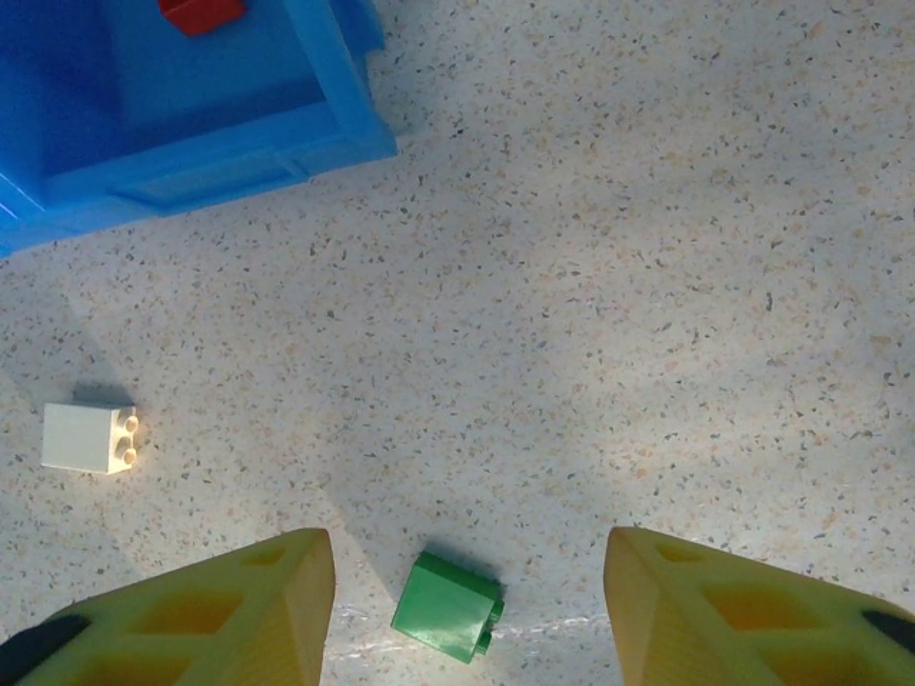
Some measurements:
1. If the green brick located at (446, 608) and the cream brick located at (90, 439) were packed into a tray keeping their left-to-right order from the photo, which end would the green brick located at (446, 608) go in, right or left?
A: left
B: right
B
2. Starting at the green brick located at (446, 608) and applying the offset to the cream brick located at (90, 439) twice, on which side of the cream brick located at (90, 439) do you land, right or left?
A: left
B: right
A
